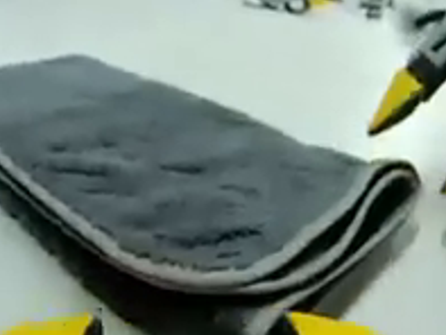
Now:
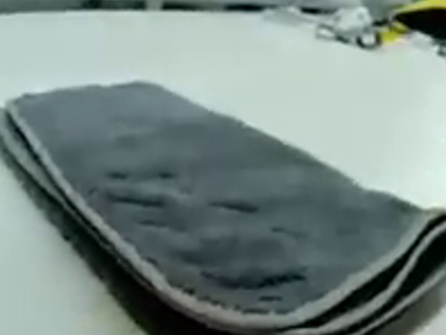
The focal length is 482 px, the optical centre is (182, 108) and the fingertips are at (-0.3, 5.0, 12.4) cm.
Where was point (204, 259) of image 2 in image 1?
[156, 222]
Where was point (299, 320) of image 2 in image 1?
[259, 274]
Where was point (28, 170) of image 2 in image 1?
out of view
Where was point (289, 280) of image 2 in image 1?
[245, 235]
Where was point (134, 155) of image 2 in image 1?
[74, 126]
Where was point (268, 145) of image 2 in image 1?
[208, 110]
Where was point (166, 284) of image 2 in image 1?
[119, 250]
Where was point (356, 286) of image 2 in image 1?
[311, 237]
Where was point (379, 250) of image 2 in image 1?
[329, 202]
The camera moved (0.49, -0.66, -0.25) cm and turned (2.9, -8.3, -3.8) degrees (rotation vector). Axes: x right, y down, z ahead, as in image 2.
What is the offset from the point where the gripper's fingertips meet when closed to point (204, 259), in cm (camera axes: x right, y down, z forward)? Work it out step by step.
Same point in image 1: (156, 222)
Lens distortion: too large to triangulate
Depth by eye ≈ 21.2 cm
Right of the camera ≈ 1.0 cm
Down from the camera ≈ 6.9 cm
From the fingertips = (right, down, depth) − fingertips = (1.0, 6.9, 21.2) − (-0.3, 5.0, 12.4) = (1.3, 1.9, 8.8) cm
Would the fingertips close on that exact spot? no
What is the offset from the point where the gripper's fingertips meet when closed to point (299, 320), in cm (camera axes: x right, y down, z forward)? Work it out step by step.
Same point in image 1: (259, 274)
Lens distortion: too large to triangulate
Depth by eye ≈ 17.0 cm
Right of the camera ≈ 4.5 cm
Down from the camera ≈ 8.2 cm
From the fingertips = (right, down, depth) − fingertips = (4.5, 8.2, 17.0) − (-0.3, 5.0, 12.4) = (4.8, 3.2, 4.6) cm
Would the fingertips close on that exact spot? no
